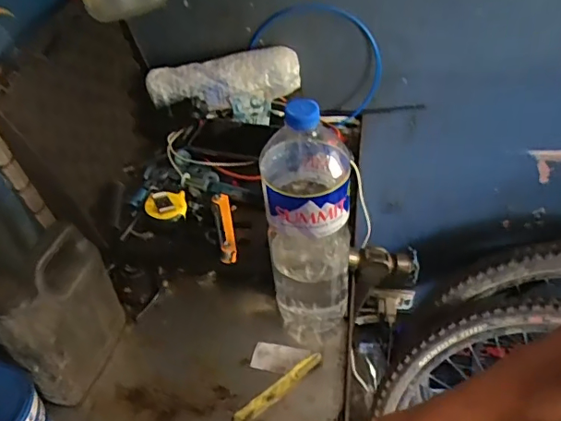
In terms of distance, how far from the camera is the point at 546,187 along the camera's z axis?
3.320 feet

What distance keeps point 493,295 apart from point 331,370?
22.60 inches

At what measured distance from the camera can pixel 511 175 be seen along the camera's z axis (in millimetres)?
1008

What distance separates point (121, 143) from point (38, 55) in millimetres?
191

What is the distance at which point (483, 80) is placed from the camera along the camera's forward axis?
844 millimetres

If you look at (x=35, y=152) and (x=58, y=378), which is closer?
(x=58, y=378)

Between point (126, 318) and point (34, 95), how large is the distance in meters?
0.30

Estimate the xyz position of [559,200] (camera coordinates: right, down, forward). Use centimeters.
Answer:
(55.9, -1.9, 102.6)

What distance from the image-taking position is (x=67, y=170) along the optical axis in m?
0.67

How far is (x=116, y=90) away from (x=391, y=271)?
1.624 ft

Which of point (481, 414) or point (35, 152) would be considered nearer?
point (481, 414)

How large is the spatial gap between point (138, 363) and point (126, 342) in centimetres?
3.5

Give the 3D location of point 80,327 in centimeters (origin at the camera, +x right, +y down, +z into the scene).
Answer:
(-21.9, 12.8, 56.2)

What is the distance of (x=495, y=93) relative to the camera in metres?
0.87

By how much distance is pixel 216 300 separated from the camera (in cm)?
69.3

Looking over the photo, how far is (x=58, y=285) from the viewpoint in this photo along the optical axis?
53.9cm

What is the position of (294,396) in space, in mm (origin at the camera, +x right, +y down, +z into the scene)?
(16, 212, 585)

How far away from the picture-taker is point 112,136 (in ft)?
2.55

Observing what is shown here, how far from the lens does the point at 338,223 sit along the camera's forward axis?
1.670 feet

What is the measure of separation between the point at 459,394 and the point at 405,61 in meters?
0.58

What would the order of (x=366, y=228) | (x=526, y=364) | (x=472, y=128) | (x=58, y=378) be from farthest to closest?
(x=472, y=128) → (x=366, y=228) → (x=58, y=378) → (x=526, y=364)

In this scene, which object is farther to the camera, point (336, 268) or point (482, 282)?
point (482, 282)

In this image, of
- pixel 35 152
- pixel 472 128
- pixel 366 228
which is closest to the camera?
pixel 35 152
